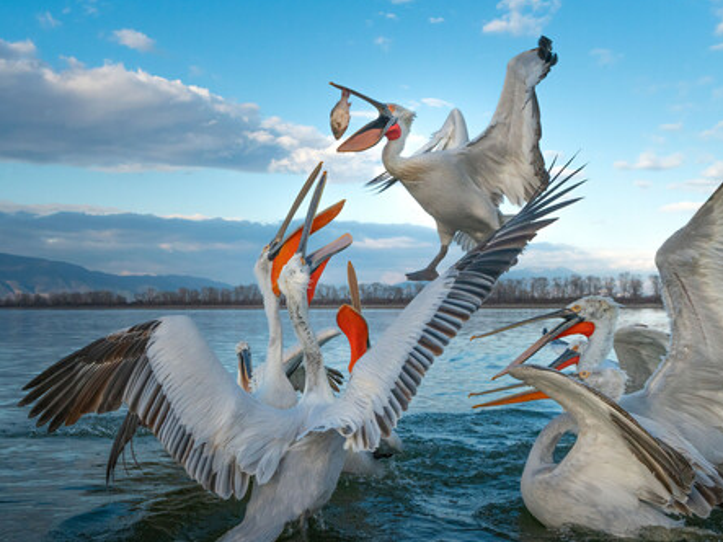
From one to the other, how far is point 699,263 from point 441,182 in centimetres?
214

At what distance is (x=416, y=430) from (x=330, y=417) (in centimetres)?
413

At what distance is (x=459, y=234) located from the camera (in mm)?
6569

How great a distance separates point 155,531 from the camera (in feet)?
14.2

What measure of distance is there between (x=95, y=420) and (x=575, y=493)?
5790 mm

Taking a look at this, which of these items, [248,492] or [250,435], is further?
[248,492]

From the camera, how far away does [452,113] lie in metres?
7.86

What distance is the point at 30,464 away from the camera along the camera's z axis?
5.96m

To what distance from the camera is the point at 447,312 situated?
13.7ft

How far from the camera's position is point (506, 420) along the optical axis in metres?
8.56

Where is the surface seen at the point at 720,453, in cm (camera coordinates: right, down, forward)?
(219, 111, 470)

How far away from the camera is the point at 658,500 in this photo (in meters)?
4.08

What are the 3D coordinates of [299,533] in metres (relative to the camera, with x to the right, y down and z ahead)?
(-0.34, 1.42, 4.07)

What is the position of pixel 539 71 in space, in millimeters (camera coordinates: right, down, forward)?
(1266, -1424, 5462)

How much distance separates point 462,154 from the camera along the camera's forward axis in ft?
19.4

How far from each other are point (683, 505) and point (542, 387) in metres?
0.98

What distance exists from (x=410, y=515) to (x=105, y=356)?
2.12 meters

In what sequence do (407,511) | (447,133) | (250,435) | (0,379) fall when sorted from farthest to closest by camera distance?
(0,379) → (447,133) → (407,511) → (250,435)

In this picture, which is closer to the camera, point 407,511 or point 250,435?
point 250,435

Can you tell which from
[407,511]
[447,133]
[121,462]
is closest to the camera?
[407,511]

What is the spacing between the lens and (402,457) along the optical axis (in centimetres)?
640

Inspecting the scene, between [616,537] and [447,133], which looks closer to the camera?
[616,537]

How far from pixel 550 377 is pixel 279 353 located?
2308 mm
